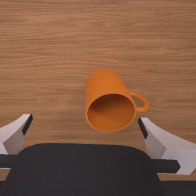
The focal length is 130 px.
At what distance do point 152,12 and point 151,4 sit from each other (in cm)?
1.3

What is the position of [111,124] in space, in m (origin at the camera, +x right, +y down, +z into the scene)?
(0.025, 0.049, 0.248)

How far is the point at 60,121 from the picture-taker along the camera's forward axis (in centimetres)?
34.2

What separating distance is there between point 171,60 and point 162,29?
6.5 cm

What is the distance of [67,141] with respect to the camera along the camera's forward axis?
0.381m

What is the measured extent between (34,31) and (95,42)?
0.111m

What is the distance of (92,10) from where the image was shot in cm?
22.4

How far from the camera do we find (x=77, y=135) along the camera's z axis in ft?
1.221

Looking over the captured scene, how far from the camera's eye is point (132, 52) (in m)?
0.268

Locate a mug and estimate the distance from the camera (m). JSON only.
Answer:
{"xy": [111, 105], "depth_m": 0.296}

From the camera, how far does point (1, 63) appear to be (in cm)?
25.2

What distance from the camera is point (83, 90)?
301 mm

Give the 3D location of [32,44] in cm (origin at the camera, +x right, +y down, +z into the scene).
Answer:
(-12.2, -10.0, 24.1)

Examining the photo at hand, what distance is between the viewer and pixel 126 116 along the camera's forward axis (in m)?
0.243

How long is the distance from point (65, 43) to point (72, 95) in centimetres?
11.3
